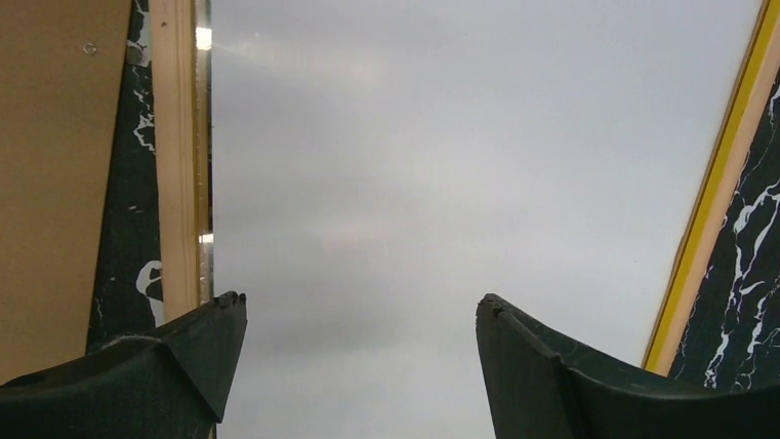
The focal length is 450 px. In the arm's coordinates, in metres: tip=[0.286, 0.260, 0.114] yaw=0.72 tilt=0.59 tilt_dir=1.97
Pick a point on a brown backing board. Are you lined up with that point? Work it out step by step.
Brown backing board: pixel (31, 89)
Where the gripper would land: (326, 228)
Error right in the image ≈ -0.124 m
Error up in the image ≈ 0.071 m
Image right, in the arm's axes = (cos(yaw), sin(yaw)) = (cos(0.72), sin(0.72)) = (0.752, 0.659)
Image up, in the arm's axes = (-sin(yaw), cos(yaw)) = (-0.659, 0.752)
Move = error right · image right + error up · image up = -0.124 · (0.752, 0.659) + 0.071 · (-0.659, 0.752) = (-0.140, -0.028) m
Goal = tip + move = (0.286, 0.260) + (-0.140, -0.028) = (0.146, 0.232) m
Distance to move = √((-0.140)² + (-0.028)²) = 0.143 m
Lined up (within 0.02 m)? 0.143 ≥ 0.02, so no
